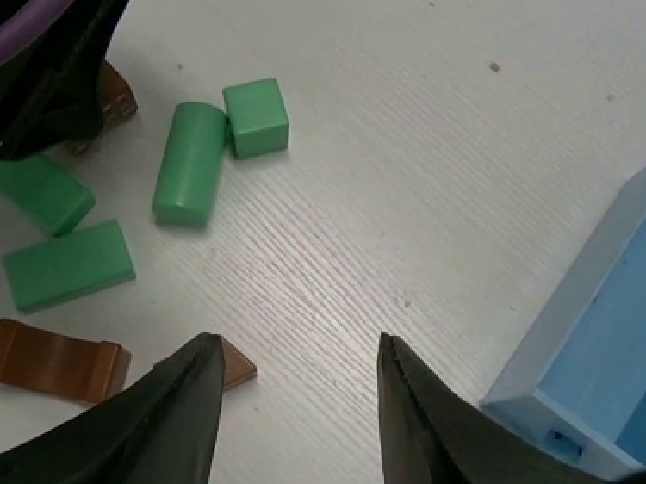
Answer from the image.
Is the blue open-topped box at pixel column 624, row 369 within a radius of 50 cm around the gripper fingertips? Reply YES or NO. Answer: YES
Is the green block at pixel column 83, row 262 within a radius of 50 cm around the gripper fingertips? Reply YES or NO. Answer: YES
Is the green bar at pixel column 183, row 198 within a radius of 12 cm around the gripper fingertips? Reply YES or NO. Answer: NO
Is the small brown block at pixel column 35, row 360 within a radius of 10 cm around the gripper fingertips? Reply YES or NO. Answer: NO
